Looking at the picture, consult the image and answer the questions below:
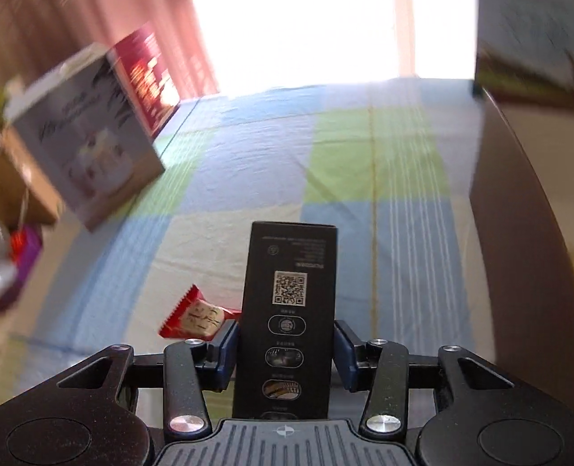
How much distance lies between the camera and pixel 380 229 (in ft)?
0.98

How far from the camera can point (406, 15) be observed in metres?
1.22

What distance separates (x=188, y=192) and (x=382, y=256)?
0.769ft

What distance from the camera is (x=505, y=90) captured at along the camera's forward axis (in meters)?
0.38

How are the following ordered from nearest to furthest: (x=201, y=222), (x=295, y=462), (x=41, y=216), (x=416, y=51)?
1. (x=295, y=462)
2. (x=201, y=222)
3. (x=41, y=216)
4. (x=416, y=51)

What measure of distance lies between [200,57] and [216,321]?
4.323ft

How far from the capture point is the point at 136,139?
1.218 feet

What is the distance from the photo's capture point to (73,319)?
0.30 m

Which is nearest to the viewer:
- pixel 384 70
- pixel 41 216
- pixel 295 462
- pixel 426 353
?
pixel 295 462

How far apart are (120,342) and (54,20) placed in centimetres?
163.2

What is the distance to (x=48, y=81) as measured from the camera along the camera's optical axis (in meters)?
0.27

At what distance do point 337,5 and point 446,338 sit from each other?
1.51m

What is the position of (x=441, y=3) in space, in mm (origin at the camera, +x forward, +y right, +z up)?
(1117, 681, 1029)

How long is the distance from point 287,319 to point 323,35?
159.1 cm

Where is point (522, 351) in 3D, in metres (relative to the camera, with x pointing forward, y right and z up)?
(0.159, 0.144, -0.071)

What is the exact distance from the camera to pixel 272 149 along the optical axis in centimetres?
40.7

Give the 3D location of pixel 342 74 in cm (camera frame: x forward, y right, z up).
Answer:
(152.1, 27.6, 79.0)

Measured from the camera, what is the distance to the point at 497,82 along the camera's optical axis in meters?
0.38

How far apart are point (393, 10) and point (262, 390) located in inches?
63.20

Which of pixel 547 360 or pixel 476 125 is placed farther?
pixel 476 125

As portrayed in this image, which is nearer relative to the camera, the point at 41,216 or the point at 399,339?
the point at 399,339

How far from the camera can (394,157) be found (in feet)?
1.17
